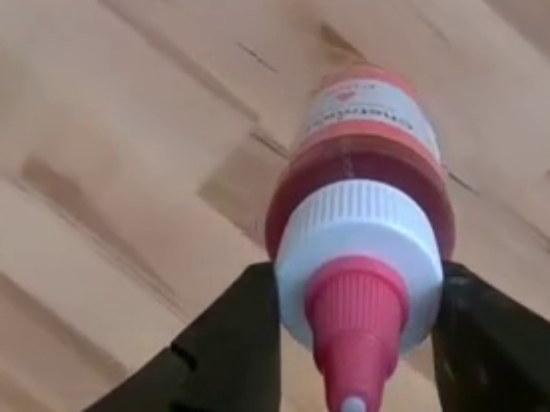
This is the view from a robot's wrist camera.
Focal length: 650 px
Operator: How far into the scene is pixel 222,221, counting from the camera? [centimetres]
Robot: ~27.3 cm
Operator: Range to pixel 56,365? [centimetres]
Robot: ~30.6 cm
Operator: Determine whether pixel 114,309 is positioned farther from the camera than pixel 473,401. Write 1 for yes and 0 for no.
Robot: 1
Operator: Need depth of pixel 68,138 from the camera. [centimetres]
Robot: ~27.0 cm
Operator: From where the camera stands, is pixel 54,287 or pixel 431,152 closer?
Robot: Pixel 431,152
